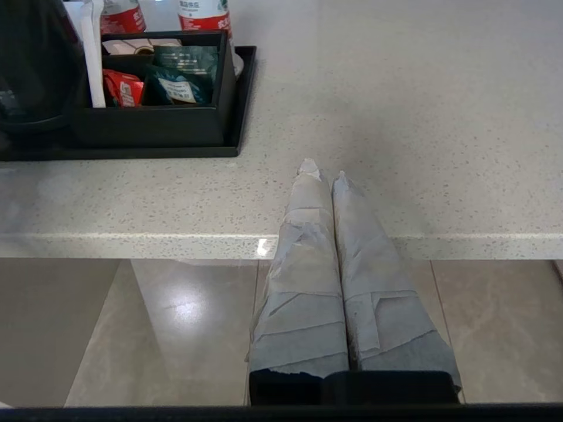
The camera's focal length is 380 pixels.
- is pixel [62, 27] nearer to camera compared to pixel [70, 312]
- yes
- is pixel [212, 142] nearer to camera compared to pixel [132, 303]
- yes
- is pixel [397, 175] nearer to camera compared to pixel [137, 372]
- yes
- camera to pixel [71, 362] distance pls
- approximately 118.6 centimetres
- How far from pixel [397, 175] is pixel [70, 312]?
- approximately 115.7 centimetres
